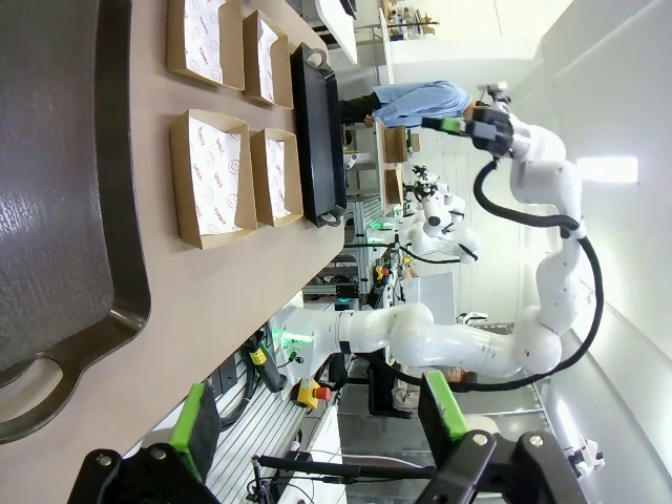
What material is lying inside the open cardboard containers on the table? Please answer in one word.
Paper

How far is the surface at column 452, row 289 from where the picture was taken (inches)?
I'd say 104.0 in.

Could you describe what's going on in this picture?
The view is turned sideways and shows a tan tabletop with dark handled trays and four open cardboard boxes. A large white robot arm with a black cable rises beside the table, and another white arm stands farther back. A person in a blue top is in the background of a bright, white-walled room.

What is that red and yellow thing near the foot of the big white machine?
It looks like an emergency stop button, with a red knob on a yellow housing.

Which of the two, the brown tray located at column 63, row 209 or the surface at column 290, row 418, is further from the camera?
The surface at column 290, row 418, it's more distant.

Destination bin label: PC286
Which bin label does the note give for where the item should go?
Bin PC286

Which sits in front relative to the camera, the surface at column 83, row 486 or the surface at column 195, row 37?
Looks like the surface at column 83, row 486.

